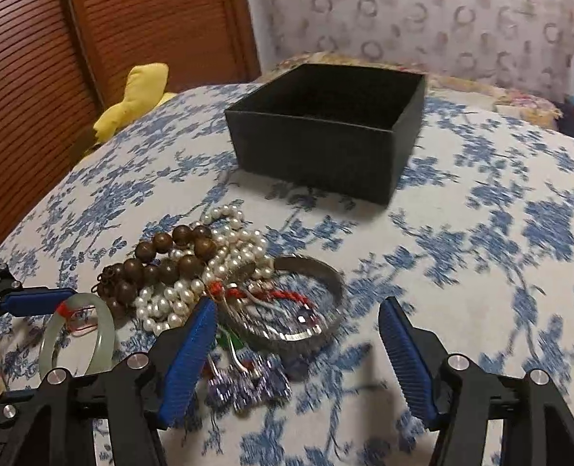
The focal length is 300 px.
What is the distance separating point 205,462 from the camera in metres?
0.102

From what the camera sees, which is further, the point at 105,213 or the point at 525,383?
the point at 105,213

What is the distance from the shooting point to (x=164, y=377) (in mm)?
72

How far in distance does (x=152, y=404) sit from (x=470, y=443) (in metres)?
0.076

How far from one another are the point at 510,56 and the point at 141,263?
7.114 ft

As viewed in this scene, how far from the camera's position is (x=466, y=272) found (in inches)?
5.79

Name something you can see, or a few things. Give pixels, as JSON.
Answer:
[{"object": "wooden slatted door", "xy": [9, 45]}, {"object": "metal cuff bangle", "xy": [300, 306]}]

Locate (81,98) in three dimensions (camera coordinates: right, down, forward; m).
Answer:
(-0.626, -0.401, 0.675)

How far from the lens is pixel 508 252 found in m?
0.149

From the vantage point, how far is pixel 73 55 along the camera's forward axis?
1.940ft

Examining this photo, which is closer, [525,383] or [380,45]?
[525,383]

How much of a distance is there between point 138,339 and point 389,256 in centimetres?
15.5

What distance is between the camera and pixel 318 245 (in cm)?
18.1

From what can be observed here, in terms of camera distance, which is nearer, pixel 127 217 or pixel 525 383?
pixel 525 383

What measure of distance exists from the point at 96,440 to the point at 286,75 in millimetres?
318

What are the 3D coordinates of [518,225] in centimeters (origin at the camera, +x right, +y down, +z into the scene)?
(15.8, -0.4, 16.0)

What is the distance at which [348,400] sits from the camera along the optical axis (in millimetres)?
115

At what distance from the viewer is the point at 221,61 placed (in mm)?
1125
